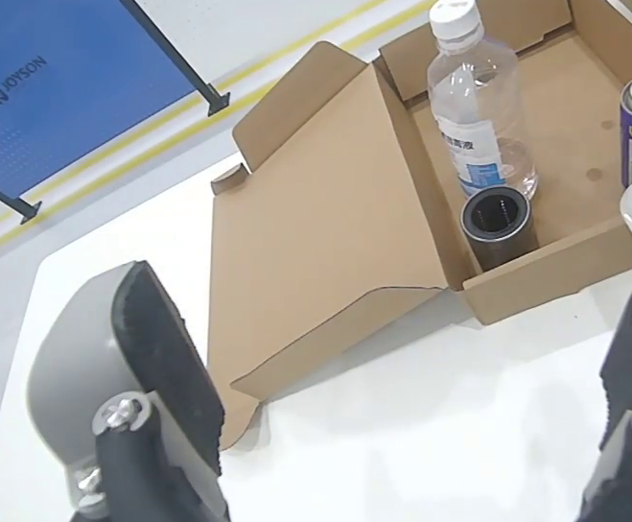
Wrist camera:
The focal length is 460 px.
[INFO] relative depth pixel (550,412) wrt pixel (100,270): -39 cm.
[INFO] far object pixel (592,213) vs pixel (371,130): Pixel (371,130).
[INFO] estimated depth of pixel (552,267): 29 cm.
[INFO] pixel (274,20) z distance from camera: 239 cm.
